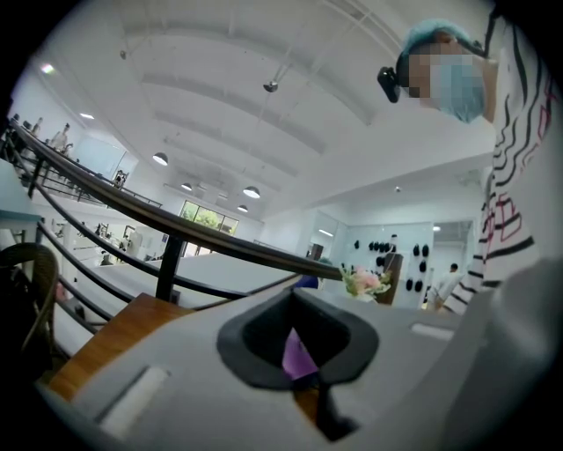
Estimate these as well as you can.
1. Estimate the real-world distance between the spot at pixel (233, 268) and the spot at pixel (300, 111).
The 3D distance between the spot at pixel (233, 268) and the spot at pixel (300, 111) comes to 364.3 centimetres.
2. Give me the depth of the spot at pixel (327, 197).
The spot at pixel (327, 197) appears at a camera distance of 270.1 centimetres.
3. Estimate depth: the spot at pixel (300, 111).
From where the picture was taken, the spot at pixel (300, 111) is about 259.0 centimetres away.
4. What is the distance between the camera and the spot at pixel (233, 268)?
The distance from the camera to the spot at pixel (233, 268) is 194.8 centimetres.
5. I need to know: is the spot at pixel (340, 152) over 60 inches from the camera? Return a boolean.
True
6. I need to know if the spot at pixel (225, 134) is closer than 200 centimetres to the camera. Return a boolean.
False
